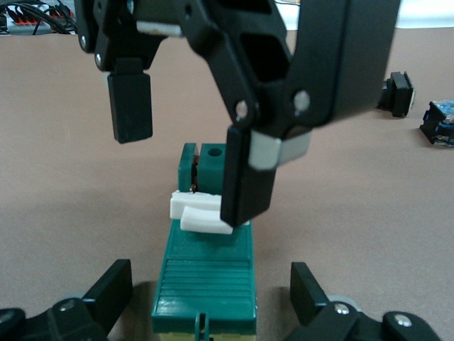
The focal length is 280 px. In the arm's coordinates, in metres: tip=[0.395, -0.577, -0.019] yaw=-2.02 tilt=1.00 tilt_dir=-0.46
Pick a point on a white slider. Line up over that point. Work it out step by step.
White slider: at (202, 214)
Going straight down, the gripper lands at: (211, 277)
Gap right in the picture ≈ -0.001 m
Gap up in the picture ≈ -0.005 m (as if seen from straight overhead; perspective puts the point's pixel above the landing spot)
Picture right, in the arm's axes = (cos(yaw), sin(yaw)) = (cos(-2.02), sin(-2.02)) = (-0.434, -0.901)
Picture up, in the arm's axes = (-sin(yaw), cos(yaw)) = (0.901, -0.434)
Move = gap right × picture right + gap up × picture up = -0.001 × (-0.434, -0.901) + (-0.005) × (0.901, -0.434) = (-0.004, 0.003) m
New position = tip + move = (0.395, -0.577) + (-0.004, 0.003) = (0.391, -0.574) m
Length of the move = √((-0.004)² + 0.003²) = 0.005 m
Lined up before the move (within 0.02 m)? 0.005 < 0.02, so yes
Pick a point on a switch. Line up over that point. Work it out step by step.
Switch: at (206, 273)
Going straight down, the gripper lands at: (211, 277)
Gap right in the picture ≈ 0.001 m
Gap up in the picture ≈ -0.022 m
Picture right, in the arm's axes = (cos(yaw), sin(yaw)) = (cos(-2.02), sin(-2.02)) = (-0.434, -0.901)
Picture up, in the arm's axes = (-sin(yaw), cos(yaw)) = (0.901, -0.434)
Move = gap right × picture right + gap up × picture up = 0.001 × (-0.434, -0.901) + (-0.022) × (0.901, -0.434) = (-0.020, 0.009) m
New position = tip + move = (0.395, -0.577) + (-0.020, 0.009) = (0.375, -0.568) m
Length of the move = √((-0.020)² + 0.009²) = 0.022 m
Lined up before the move (within 0.02 m)? 0.022 ≥ 0.02, so no
